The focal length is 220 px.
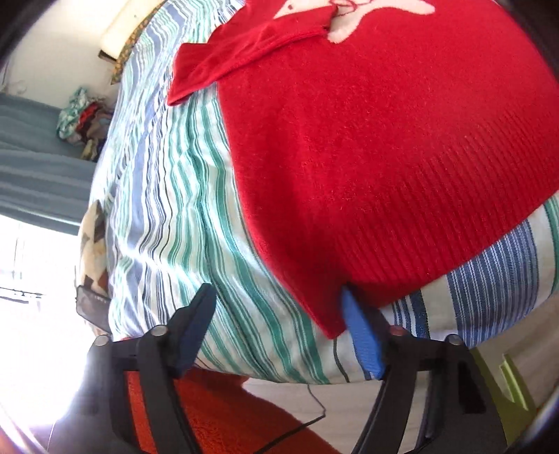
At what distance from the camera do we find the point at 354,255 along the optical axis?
0.108 m

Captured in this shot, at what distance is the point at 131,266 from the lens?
25.0 cm

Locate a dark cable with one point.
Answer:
(302,427)

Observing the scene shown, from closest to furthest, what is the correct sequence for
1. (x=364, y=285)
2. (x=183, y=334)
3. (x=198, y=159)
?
(x=183, y=334), (x=364, y=285), (x=198, y=159)

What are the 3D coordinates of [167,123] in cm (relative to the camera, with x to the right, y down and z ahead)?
(-14.6, -14.5, 23.9)

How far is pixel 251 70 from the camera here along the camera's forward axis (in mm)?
157

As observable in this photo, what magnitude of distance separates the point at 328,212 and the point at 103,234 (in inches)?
22.88

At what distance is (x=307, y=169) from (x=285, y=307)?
8.3 cm

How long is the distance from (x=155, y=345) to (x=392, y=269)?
11.0cm

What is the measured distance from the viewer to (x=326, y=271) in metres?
0.116

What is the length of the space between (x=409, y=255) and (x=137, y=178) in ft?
1.125

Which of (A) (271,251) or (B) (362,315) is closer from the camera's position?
(B) (362,315)

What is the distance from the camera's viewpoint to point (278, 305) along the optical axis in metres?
0.127

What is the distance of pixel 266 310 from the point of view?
13.0 centimetres

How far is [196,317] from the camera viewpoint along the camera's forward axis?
3.29 inches

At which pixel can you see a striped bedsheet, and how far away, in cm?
[168,215], 20.5 cm

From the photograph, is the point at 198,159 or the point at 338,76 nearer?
the point at 338,76

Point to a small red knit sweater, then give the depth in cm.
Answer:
(367, 146), 10.2 cm

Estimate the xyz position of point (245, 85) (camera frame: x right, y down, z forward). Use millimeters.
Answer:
(-27, -128, 157)

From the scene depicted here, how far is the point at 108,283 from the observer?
1.251 feet
